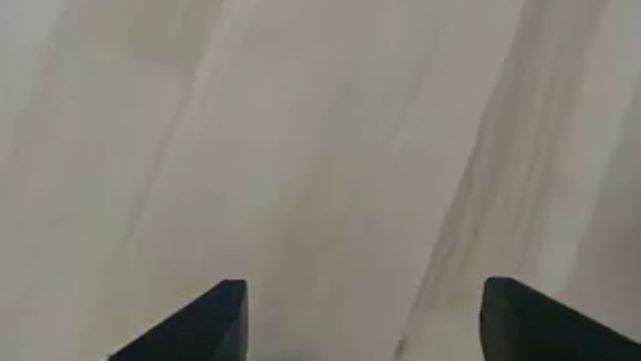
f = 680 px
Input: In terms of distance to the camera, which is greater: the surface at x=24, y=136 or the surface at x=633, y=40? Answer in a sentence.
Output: Between the surface at x=24, y=136 and the surface at x=633, y=40, the object deeper in the scene is the surface at x=633, y=40.
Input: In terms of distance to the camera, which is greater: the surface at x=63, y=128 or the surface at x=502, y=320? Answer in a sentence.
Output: Between the surface at x=63, y=128 and the surface at x=502, y=320, the object deeper in the scene is the surface at x=63, y=128.
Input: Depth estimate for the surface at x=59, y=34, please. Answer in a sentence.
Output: The surface at x=59, y=34 appears at a camera distance of 21.2 centimeters.
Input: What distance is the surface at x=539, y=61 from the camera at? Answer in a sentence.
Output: The picture puts the surface at x=539, y=61 at a depth of 23.6 centimeters.
